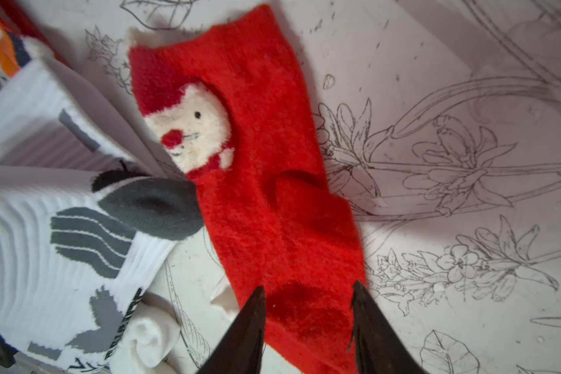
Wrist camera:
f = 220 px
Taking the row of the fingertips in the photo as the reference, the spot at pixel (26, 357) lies below it.
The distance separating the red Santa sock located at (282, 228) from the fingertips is 3.5 centimeters.
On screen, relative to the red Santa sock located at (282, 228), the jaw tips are lower.
